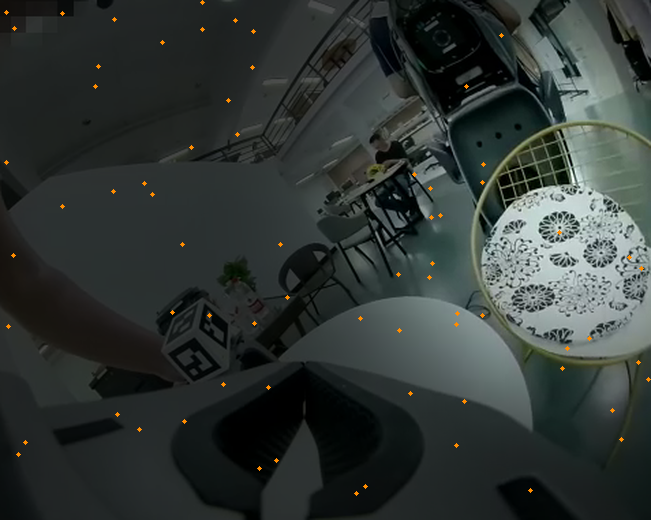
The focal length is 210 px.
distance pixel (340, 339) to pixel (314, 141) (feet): 17.4
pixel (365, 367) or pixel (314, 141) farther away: pixel (314, 141)
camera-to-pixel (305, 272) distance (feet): 6.6
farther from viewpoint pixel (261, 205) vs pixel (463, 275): pixel (261, 205)
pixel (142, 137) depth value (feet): 12.2
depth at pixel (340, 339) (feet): 1.4
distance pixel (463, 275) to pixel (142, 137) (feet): 22.8
